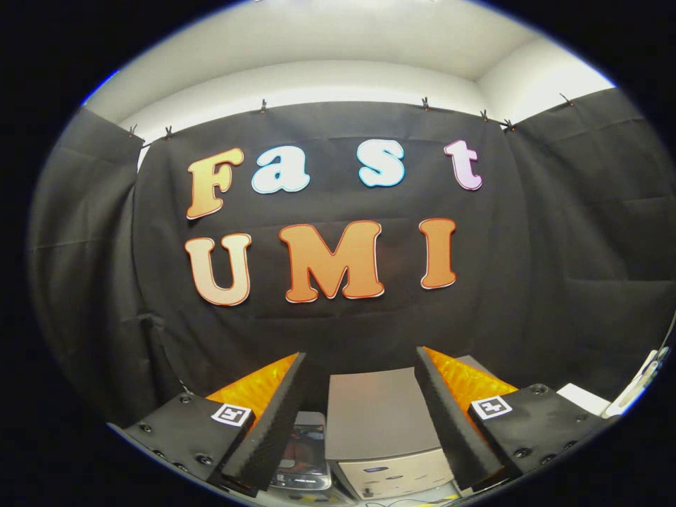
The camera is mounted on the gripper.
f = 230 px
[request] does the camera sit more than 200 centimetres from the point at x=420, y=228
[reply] No.
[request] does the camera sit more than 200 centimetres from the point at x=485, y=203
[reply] No.
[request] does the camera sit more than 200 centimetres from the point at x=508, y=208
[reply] No.
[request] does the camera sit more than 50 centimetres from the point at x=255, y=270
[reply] Yes.
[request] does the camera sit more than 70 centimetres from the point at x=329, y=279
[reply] Yes.
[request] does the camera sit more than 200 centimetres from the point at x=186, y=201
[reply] No.
